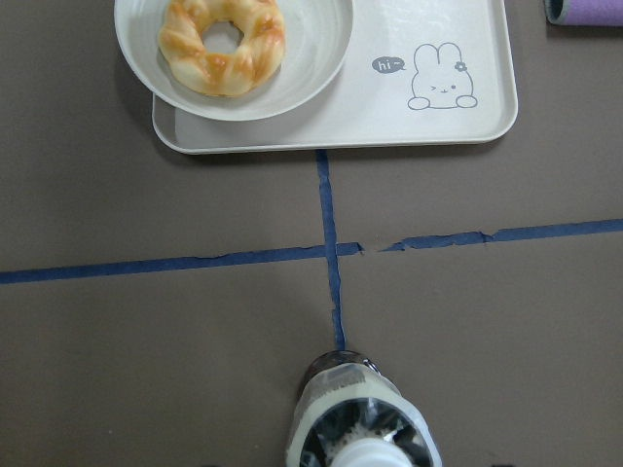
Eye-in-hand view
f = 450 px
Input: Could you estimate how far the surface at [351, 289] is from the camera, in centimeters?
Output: About 37 cm from the camera.
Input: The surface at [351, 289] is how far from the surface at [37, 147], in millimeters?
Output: I'd say 299 mm.
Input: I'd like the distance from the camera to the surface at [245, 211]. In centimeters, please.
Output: The depth is 38 cm.
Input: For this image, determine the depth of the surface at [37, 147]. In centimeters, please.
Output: Maybe 39 cm.
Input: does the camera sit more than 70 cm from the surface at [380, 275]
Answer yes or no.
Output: no
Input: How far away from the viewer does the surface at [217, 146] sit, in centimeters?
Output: Approximately 39 cm.
